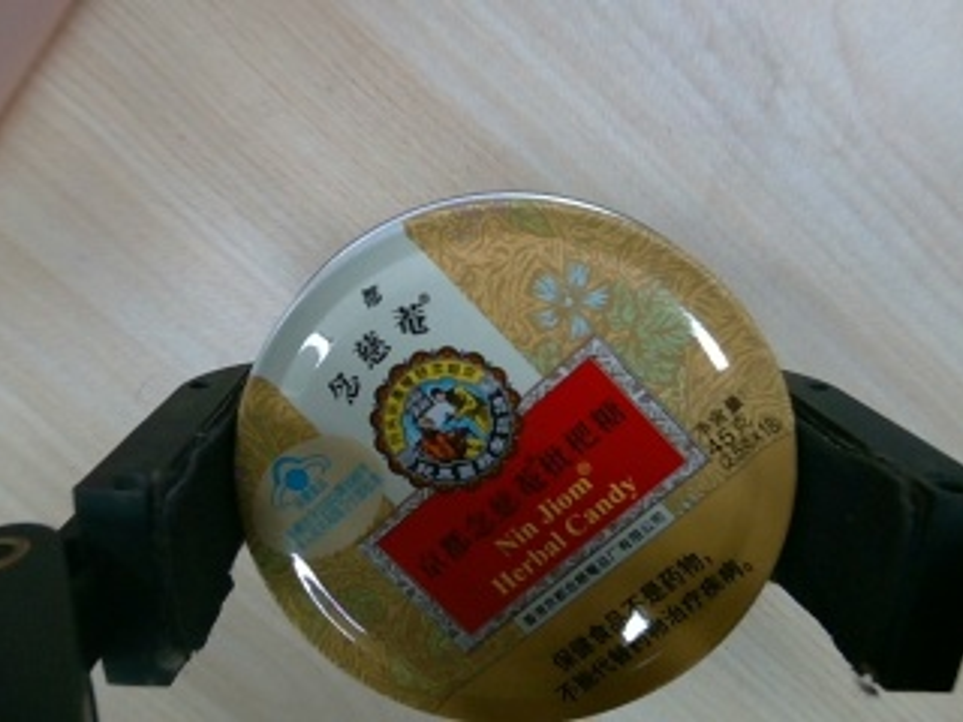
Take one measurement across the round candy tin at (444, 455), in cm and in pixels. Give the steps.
Real span ≈ 6.3 cm
Edges: (239, 455), (792, 455)
Span in pixels = 792 - 239 = 553 px
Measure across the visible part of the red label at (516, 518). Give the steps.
Real span ≈ 3.2 cm
Edges: (428, 595), (641, 409)
Span in pixels = √((641 - 428)² + (595 - 409)²) = 283 px
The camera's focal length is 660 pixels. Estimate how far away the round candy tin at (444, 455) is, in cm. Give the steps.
Depth = focal length · real span / span in pixels = 660 · 6.3 / 553 = 7.5 cm
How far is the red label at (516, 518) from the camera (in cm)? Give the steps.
Depth = focal length · real span / span in pixels = 660 · 3.2 / 283 = 7.5 cm
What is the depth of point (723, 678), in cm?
14.7
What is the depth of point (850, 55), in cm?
12.2
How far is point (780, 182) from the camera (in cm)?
12.7
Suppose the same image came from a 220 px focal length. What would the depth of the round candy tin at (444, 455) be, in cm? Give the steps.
Depth = focal length · real span / span in pixels = 220 · 6.3 / 553 = 2.5 cm
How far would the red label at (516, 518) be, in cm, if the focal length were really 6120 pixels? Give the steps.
Depth = focal length · real span / span in pixels = 6120 · 3.2 / 283 = 69.2 cm
